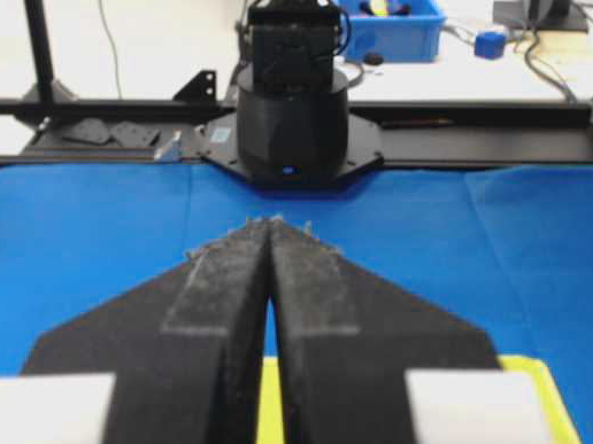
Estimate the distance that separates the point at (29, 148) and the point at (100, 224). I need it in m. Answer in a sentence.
The actual distance between the point at (29, 148) and the point at (100, 224) is close to 0.206 m.
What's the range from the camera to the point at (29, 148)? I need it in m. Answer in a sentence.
The point at (29, 148) has a depth from the camera of 0.859 m.
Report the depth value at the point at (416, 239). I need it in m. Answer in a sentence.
From where the picture was taken, the point at (416, 239) is about 0.711 m away.
